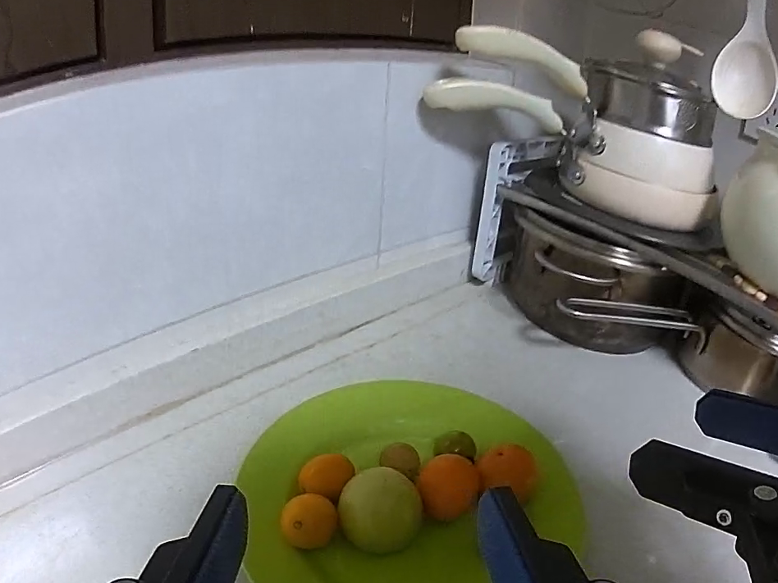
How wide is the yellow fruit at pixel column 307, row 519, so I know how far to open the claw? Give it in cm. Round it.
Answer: 3 centimetres.
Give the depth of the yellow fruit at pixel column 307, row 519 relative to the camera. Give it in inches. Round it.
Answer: 10 inches.
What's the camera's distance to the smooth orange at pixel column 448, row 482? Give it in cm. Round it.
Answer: 29 centimetres.
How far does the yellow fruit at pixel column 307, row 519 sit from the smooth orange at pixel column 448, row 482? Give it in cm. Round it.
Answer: 8 centimetres.
